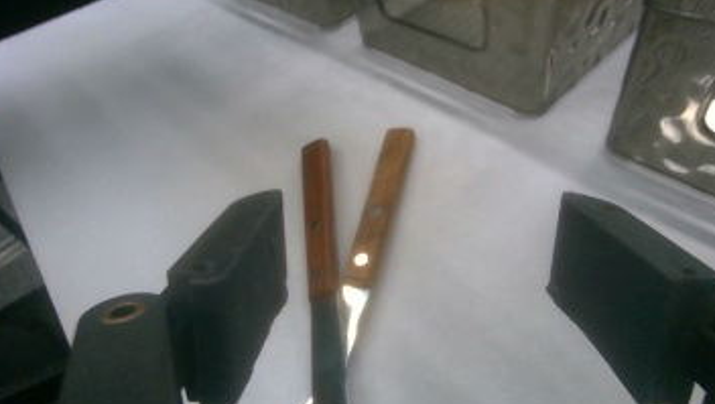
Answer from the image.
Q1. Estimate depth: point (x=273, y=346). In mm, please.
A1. About 186 millimeters.

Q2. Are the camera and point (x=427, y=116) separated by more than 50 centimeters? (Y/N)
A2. N

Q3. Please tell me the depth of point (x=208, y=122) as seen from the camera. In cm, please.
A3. Estimated at 29.6 centimeters.

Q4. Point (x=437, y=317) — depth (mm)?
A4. Somewhere near 179 millimeters.

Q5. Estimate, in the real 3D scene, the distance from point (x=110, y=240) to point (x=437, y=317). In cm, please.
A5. Best guess: 17.9 centimeters.

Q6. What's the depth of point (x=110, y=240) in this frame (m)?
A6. Its depth is about 0.244 meters.

